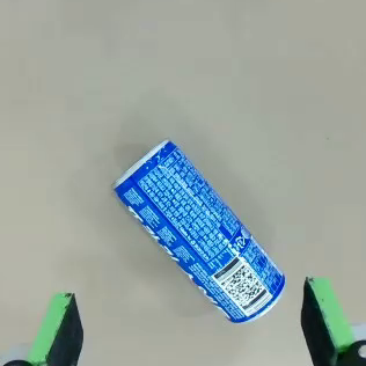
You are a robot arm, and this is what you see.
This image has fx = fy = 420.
**In the actual world, point (201, 153) is how far from point (41, 144) in m? Number only.**
0.110

**In the actual world, point (235, 133) is how far from point (25, 268) in m? Number only.**
0.176

**In the actual world, point (320, 24) is how far from point (251, 271) in m? Number only.**
0.189

**how about point (25, 268), is it farther than 0.17 meters from the camera
Yes or no?**
yes

**Compute the depth of point (235, 133) in camera coordinates. Give it in m. Number only.**
0.292

**Let me know the depth of point (42, 280). Give it in m. Number only.**
0.283

**Could you estimate how far point (320, 24) is from the camera in m? Number only.**
0.292

